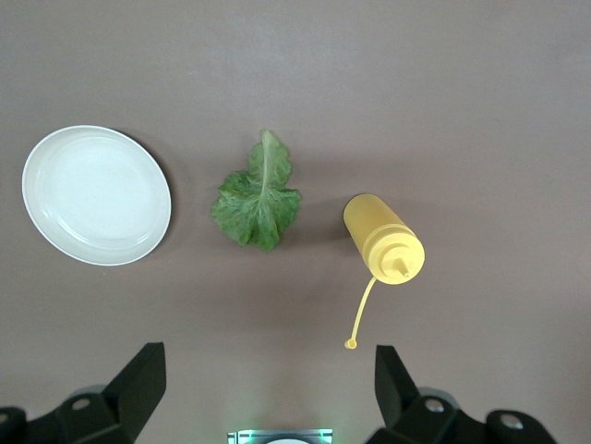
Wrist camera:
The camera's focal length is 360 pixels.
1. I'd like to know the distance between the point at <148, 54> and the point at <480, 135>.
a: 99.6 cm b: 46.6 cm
b: 46.6 cm
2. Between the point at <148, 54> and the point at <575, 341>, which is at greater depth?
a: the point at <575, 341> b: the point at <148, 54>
a: the point at <575, 341>
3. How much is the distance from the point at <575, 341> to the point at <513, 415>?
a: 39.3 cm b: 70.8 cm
b: 70.8 cm
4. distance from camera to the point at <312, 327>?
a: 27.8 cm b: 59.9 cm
b: 59.9 cm
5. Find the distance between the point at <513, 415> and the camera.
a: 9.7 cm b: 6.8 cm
a: 9.7 cm
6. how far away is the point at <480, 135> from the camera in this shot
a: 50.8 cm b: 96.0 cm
a: 50.8 cm
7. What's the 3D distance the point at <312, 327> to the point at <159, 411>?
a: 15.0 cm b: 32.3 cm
b: 32.3 cm
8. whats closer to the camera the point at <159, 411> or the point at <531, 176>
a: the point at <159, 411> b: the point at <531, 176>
b: the point at <531, 176>
